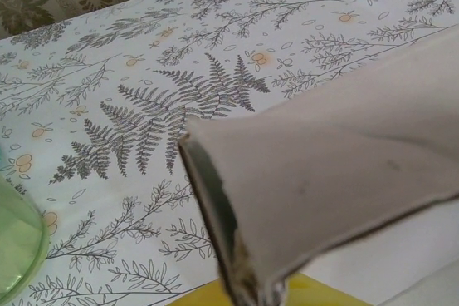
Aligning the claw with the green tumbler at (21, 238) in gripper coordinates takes 4.9in left and 1.2in down.
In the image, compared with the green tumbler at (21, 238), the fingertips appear lower.
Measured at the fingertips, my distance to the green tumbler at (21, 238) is 5.5in.
